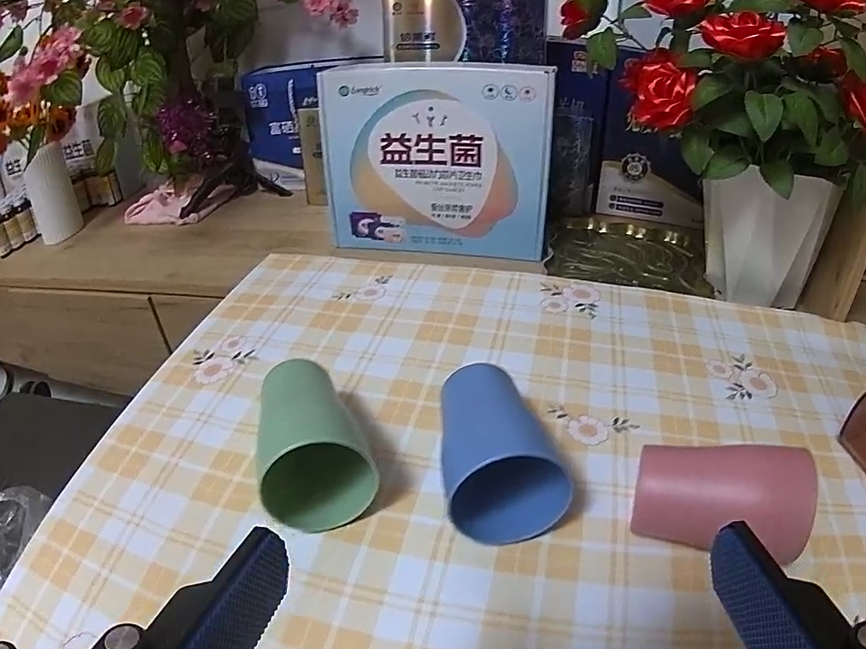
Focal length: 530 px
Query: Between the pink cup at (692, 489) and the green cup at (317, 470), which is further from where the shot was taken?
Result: The green cup.
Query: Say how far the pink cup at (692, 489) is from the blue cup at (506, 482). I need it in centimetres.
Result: 11.5 centimetres.
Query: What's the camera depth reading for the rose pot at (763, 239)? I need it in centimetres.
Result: 49.4 centimetres.
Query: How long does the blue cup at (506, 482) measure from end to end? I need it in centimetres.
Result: 11.4 centimetres.
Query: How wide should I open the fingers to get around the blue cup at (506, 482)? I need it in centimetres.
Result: 6.2 centimetres.
